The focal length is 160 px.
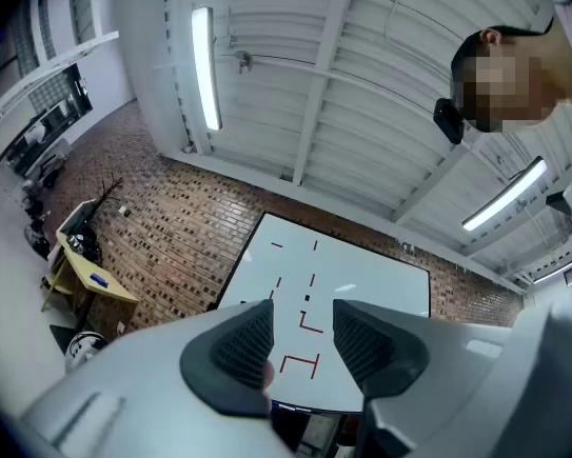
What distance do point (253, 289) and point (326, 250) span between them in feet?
1.42

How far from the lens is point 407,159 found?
1.36m

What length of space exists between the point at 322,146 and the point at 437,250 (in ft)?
7.36

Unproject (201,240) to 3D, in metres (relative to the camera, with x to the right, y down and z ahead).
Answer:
(-0.872, 0.121, 1.569)

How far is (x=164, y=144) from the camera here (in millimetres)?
1993

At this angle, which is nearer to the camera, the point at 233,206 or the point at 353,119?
the point at 353,119

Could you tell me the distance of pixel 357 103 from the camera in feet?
3.79

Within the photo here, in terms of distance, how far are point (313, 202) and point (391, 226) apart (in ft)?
3.71

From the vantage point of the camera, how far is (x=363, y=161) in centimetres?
161.6

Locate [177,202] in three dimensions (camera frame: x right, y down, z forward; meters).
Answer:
(-1.331, -0.314, 1.765)

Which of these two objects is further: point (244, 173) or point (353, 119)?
point (244, 173)

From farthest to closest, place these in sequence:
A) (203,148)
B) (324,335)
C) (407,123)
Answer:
(203,148), (407,123), (324,335)

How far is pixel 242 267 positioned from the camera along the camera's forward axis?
77.2 centimetres

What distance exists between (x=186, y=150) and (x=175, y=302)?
87.19 inches

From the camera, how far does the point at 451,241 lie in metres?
1.90

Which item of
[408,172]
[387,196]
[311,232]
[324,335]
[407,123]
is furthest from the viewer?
[387,196]

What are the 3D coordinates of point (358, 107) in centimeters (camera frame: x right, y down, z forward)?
(66.2, -115.7, 118.4)

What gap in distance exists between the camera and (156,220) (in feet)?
5.32

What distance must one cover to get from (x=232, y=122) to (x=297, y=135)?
2.941ft

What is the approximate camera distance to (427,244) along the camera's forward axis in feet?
5.87

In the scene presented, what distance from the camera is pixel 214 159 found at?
2.19 meters

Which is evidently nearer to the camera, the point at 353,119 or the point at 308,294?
the point at 308,294

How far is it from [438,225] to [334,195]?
173.1cm
